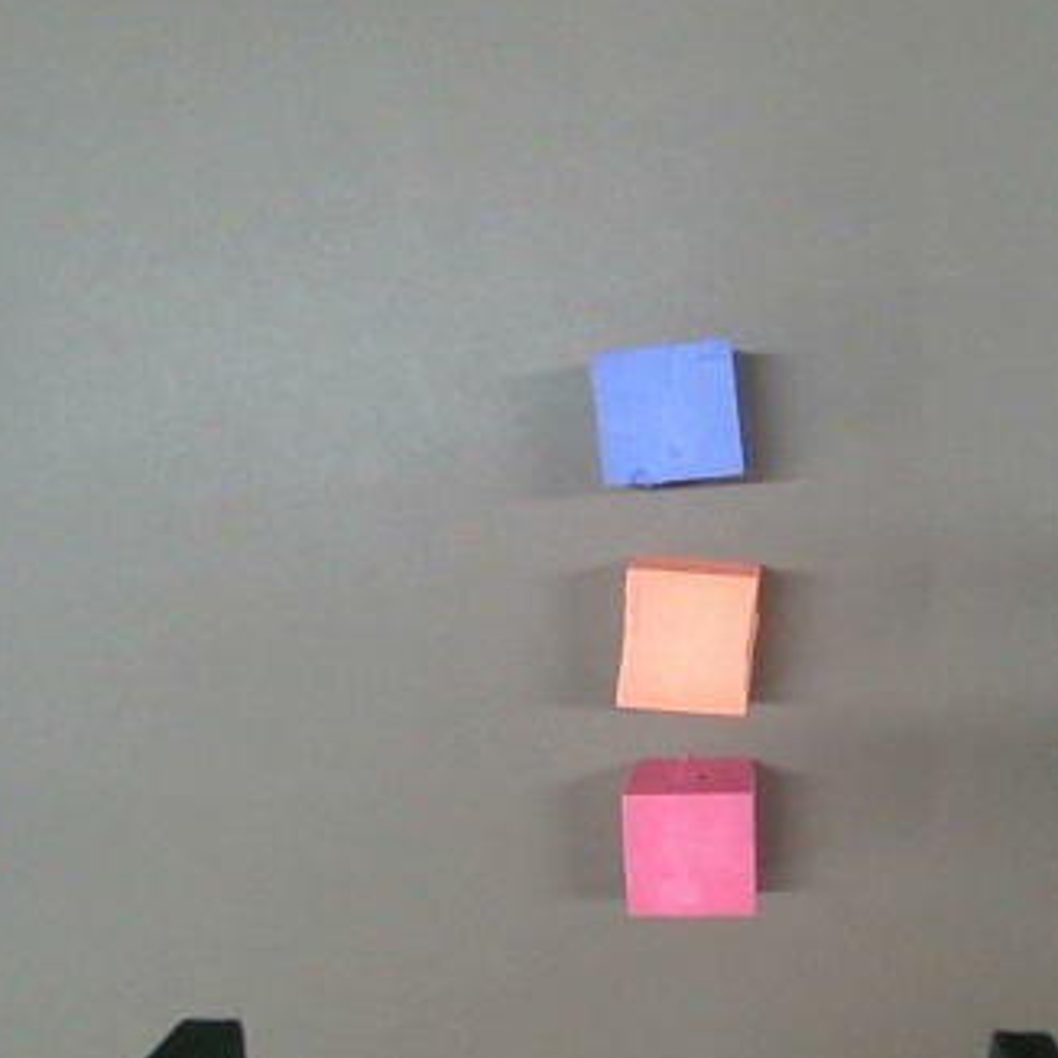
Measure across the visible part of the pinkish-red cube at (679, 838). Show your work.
Actual size ~ 6.0 cm
Opposite edges: (624, 838), (754, 838)
Size in the image = 754 - 624 = 130 px
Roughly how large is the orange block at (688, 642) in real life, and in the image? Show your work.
Actual size ~ 6.7 cm
Opposite edges: (682, 712), (695, 564)
Size in the image = sqrt((695 - 682)**2 + (712 - 564)**2) = 149 px
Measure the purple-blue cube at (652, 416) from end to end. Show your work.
Actual size ~ 6.1 cm
Opposite edges: (599, 421), (738, 408)
Size in the image = sqrt((738 - 599)**2 + (421 - 408)**2) = 140 px
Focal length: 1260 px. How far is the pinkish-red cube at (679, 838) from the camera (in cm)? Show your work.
Distance = focal length * actual size / size in the image = 1260 * 6.0 / 130 = 58.2 cm
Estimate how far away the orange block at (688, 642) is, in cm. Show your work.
Distance = focal length * actual size / size in the image = 1260 * 6.7 / 149 = 56.7 cm
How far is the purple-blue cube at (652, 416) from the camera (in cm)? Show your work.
Distance = focal length * actual size / size in the image = 1260 * 6.1 / 140 = 54.9 cm
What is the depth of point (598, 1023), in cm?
65.8
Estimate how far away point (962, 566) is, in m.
0.611
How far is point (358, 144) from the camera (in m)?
0.594
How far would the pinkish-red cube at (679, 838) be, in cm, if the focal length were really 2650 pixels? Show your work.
Distance = focal length * actual size / size in the image = 2650 * 6.0 / 130 = 122.3 cm
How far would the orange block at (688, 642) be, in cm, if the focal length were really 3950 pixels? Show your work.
Distance = focal length * actual size / size in the image = 3950 * 6.7 / 149 = 177.6 cm
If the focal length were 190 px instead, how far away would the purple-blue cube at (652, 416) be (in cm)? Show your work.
Distance = focal length * actual size / size in the image = 190 * 6.1 / 140 = 8.3 cm
